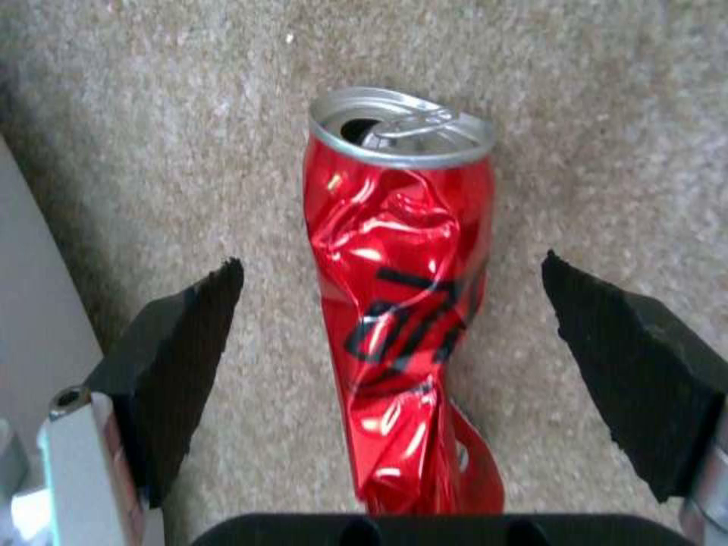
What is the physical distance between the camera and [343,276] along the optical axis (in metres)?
0.099

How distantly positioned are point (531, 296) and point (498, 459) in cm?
5.6

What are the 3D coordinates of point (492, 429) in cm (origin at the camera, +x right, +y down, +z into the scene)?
(5.3, 4.9, 15.5)

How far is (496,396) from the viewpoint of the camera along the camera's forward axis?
15.1cm

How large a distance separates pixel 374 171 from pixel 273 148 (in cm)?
8.0

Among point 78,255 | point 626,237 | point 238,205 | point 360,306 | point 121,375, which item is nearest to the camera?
point 121,375

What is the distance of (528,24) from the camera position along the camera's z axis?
12.2 centimetres

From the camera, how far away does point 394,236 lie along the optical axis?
0.094 m

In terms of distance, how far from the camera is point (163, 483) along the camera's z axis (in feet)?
0.256

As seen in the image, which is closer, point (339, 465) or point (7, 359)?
point (7, 359)

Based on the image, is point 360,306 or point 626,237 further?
point 626,237

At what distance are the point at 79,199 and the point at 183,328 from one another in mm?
150

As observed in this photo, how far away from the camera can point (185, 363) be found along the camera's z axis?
8.9 centimetres

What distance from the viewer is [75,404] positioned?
0.220 ft

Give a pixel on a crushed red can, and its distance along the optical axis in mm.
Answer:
[402,303], 101 mm

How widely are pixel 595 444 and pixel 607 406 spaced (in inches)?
2.40

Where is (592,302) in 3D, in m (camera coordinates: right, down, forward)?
(0.061, 0.006, 0.099)

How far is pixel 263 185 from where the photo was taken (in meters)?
0.160
